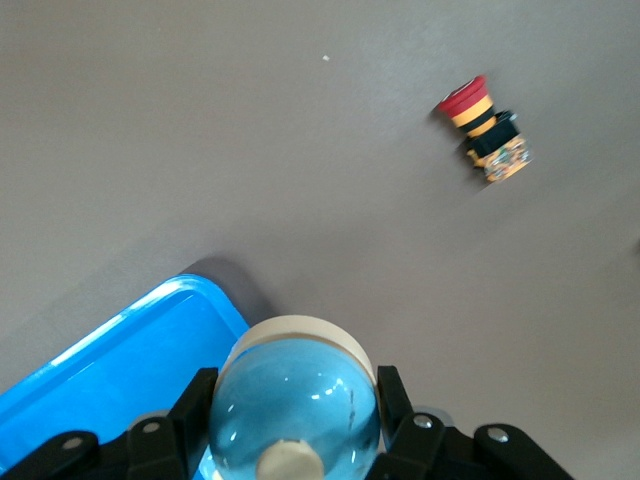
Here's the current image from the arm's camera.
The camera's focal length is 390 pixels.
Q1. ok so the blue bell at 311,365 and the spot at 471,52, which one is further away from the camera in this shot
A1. spot at 471,52

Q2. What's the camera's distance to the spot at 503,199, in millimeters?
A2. 328

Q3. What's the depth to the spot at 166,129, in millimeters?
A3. 327

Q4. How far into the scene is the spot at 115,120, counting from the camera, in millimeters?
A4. 327

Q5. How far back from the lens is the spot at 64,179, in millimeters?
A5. 337

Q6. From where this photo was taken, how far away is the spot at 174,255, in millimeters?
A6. 346

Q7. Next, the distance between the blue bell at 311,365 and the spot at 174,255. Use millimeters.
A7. 263

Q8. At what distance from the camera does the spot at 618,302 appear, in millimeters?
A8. 340

